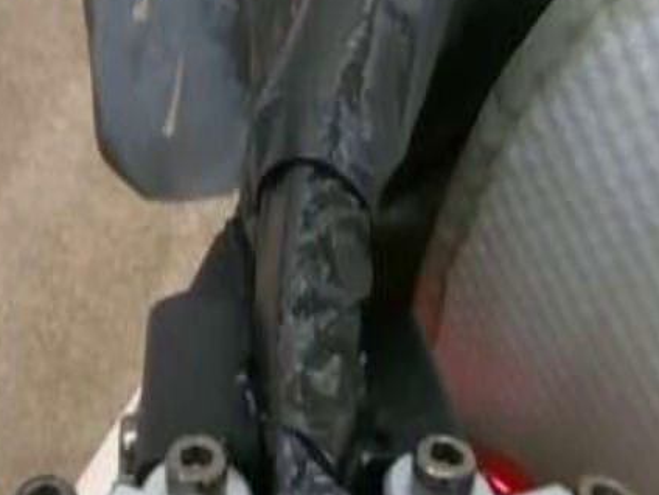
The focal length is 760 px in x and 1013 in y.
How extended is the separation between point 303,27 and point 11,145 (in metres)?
0.681

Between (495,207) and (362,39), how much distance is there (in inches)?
2.20

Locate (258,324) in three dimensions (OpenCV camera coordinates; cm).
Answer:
(-1.1, 0.8, 11.1)

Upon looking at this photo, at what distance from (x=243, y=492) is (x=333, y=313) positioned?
2.2cm

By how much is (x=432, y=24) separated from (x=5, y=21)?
78.2 centimetres

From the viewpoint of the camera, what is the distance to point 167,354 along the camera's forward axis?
11.1cm

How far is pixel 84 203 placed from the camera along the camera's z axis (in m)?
0.741

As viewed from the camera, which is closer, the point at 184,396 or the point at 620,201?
the point at 184,396

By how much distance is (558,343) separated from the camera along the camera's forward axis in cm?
16.2

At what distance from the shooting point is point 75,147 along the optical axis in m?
0.768

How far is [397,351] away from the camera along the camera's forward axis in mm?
116

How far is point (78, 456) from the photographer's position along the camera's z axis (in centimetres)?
61.5

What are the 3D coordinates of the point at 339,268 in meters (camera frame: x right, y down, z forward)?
(0.001, 0.002, 0.106)

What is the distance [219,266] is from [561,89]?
6.7 centimetres

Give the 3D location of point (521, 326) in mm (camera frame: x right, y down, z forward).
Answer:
(38, 12, 164)

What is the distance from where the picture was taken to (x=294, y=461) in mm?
98

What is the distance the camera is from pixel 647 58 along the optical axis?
14.3 cm

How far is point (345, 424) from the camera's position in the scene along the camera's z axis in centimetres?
10.1

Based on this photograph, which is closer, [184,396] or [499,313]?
[184,396]

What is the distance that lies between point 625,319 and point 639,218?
0.016 m
